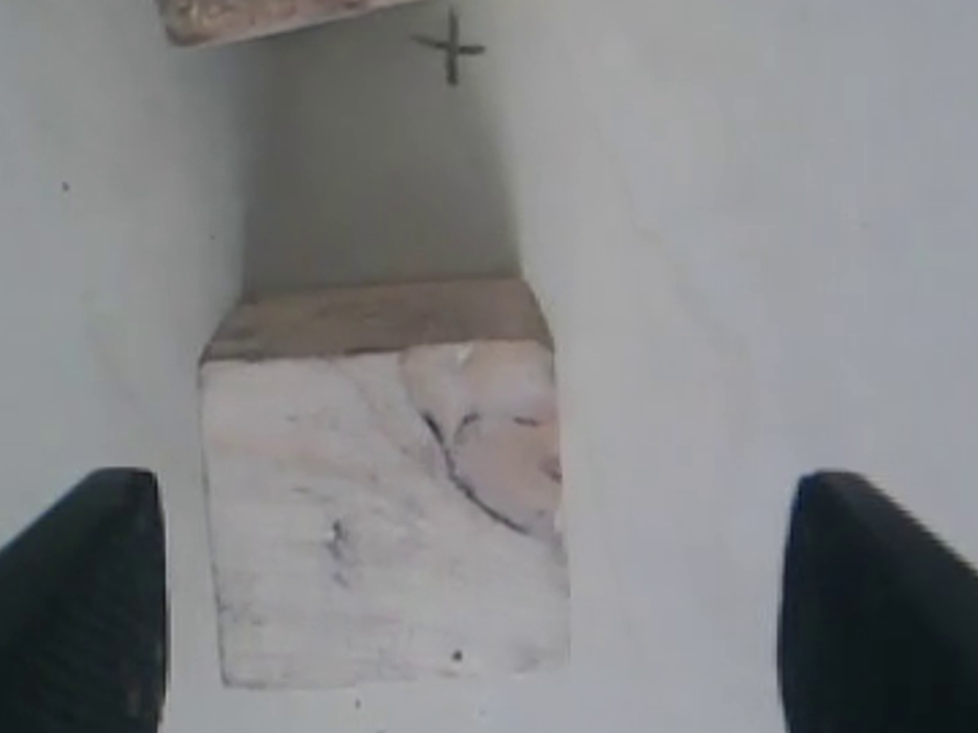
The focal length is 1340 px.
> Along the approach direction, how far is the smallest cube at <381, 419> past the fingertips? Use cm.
2.7 cm
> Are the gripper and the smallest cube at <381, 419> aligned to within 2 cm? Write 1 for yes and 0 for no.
1
